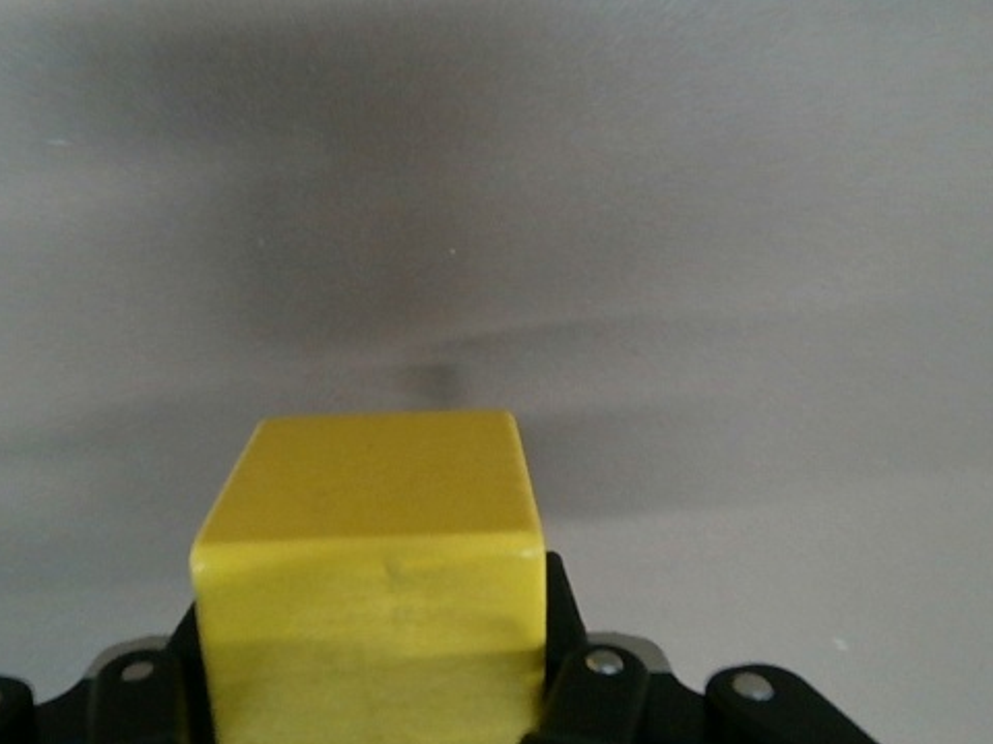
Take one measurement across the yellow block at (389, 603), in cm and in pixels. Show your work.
Actual span ≈ 5.0 cm
Opposite edges: (196, 609), (544, 599)
Span in pixels = √((544 − 196)² + (609 − 599)²) = 348 px
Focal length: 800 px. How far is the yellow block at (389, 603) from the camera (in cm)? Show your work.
Depth = focal length × actual span / span in pixels = 800 × 5.0 / 348 = 11.5 cm
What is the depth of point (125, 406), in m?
0.197
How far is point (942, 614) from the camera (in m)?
0.215
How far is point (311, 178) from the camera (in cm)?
17.6
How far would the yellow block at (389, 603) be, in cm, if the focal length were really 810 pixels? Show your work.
Depth = focal length × actual span / span in pixels = 810 × 5.0 / 348 = 11.6 cm
